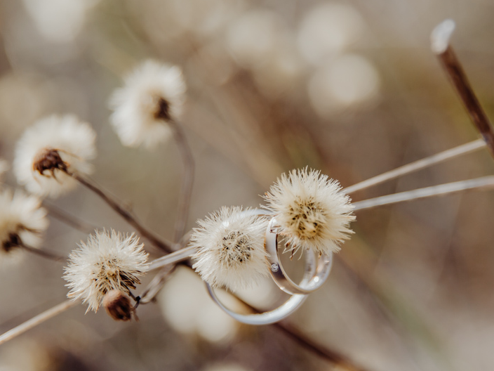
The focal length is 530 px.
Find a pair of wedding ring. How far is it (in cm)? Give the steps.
Position in the image: (281, 279)
Edge pixels: (236, 320), (314, 250)
Size in the image = √((314 - 236)² + (320 - 250)²) = 105 px
Real size ≈ 2.0 cm
Depth = focal length × real size / size in the image = 530 × 2.0 / 105 = 10.1 cm
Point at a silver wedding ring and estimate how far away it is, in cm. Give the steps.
Position in the image: (260, 316)
Edge pixels: (217, 306), (298, 308)
Size in the image = √((298 - 217)² + (308 - 306)²) = 81 px
Real size ≈ 1.6 cm
Depth = focal length × real size / size in the image = 530 × 1.6 / 81 = 10.5 cm
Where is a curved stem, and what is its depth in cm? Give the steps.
Position in the image: (121, 211)
Edge pixels: (69, 168), (170, 251)
Size in the image = √((170 - 69)² + (251 - 168)²) = 131 px
Real size ≈ 2.9 cm
Depth = focal length × real size / size in the image = 530 × 2.9 / 131 = 11.7 cm
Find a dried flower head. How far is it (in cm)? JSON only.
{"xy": [2, 231], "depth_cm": 12.3}
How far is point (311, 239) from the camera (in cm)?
9.6
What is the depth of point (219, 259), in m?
0.10
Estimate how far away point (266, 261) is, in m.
0.10
